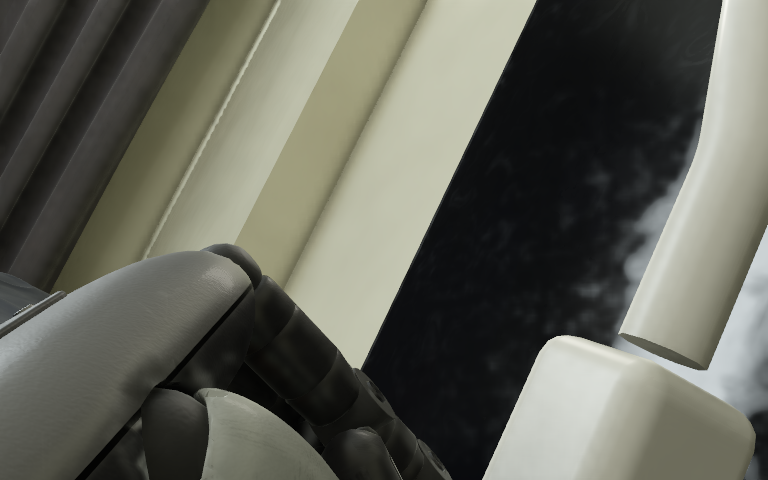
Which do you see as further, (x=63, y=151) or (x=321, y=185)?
(x=63, y=151)

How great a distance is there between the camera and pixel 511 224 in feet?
2.055

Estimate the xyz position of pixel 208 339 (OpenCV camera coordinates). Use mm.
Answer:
(-24, 14, 90)

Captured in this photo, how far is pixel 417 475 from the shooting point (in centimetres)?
13.4

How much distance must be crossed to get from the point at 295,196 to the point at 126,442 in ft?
4.143

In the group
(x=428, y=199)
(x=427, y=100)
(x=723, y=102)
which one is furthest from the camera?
(x=427, y=100)

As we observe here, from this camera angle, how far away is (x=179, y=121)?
264.5 centimetres

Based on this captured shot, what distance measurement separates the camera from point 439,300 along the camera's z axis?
0.674m

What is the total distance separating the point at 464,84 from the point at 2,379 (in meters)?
1.008

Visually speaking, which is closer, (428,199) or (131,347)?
(131,347)

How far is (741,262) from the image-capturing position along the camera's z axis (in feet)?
0.520

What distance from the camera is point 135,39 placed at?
2433mm

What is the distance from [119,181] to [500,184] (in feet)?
7.300

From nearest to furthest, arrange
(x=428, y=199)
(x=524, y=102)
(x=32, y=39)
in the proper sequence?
(x=524, y=102) → (x=428, y=199) → (x=32, y=39)

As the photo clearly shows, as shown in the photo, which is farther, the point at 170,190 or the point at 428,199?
the point at 170,190

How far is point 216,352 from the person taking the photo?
9.1 centimetres

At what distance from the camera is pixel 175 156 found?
8.692 feet

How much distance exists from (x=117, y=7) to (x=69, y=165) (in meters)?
0.577

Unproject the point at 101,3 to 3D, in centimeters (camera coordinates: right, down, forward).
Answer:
(-97.9, -82.0, 229.2)

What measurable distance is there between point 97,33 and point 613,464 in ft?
8.229

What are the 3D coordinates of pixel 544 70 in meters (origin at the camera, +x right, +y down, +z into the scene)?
(0.172, -0.182, 0.709)

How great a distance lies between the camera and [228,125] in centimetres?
218.6

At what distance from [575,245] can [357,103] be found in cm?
89.1
